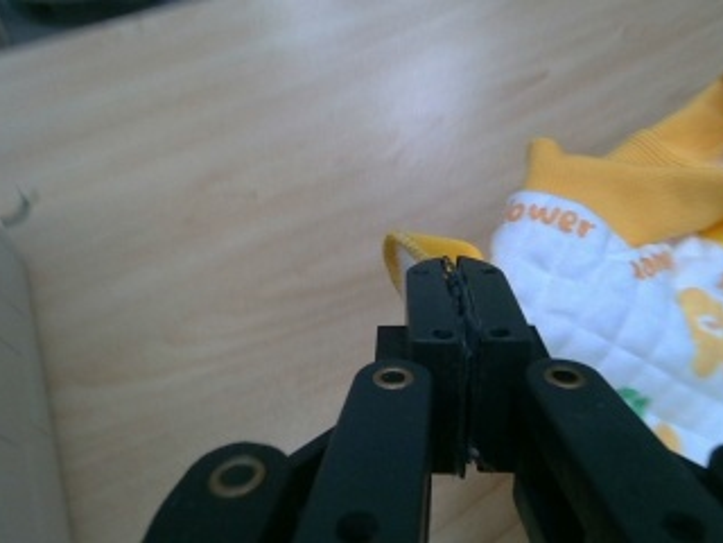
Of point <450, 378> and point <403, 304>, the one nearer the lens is point <450, 378>.
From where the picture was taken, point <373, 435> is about 0.059 m away.
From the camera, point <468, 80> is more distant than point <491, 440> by 0.183 m.
